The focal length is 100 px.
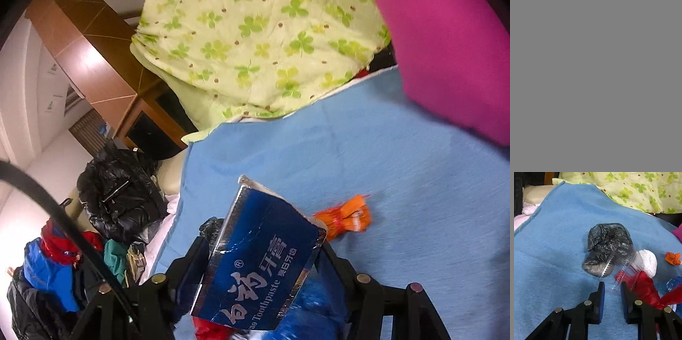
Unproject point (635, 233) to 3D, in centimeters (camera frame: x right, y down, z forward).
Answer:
(12.3, -7.9, 30.2)

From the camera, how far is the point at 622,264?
0.584 ft

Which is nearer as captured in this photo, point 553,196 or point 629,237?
point 629,237

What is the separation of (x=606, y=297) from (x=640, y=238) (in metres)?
0.221

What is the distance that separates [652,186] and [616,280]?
0.850 meters

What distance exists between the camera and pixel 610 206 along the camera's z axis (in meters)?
0.416

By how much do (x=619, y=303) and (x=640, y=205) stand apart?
2.306ft

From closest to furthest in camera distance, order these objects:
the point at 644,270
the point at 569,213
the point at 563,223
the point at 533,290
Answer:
the point at 533,290 → the point at 644,270 → the point at 563,223 → the point at 569,213

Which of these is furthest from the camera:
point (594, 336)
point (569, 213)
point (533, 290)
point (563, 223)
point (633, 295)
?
point (569, 213)

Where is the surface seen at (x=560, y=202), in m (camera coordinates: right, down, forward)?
(-0.165, -0.225, 0.347)

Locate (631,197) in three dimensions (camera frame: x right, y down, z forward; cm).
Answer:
(22.3, -43.1, 57.8)

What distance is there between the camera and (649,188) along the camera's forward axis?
22.40 inches

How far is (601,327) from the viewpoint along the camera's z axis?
119mm

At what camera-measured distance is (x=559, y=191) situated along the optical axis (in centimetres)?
36.1

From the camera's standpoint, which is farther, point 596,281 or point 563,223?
point 563,223

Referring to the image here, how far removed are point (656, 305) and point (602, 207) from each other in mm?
397

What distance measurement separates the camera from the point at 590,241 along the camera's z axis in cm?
19.3

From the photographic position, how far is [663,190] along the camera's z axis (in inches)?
20.44

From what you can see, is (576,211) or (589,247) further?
(576,211)

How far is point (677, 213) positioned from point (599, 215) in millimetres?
672

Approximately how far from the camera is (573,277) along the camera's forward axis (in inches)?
6.69

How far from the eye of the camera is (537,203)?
36.0cm

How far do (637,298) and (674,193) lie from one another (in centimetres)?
82.5
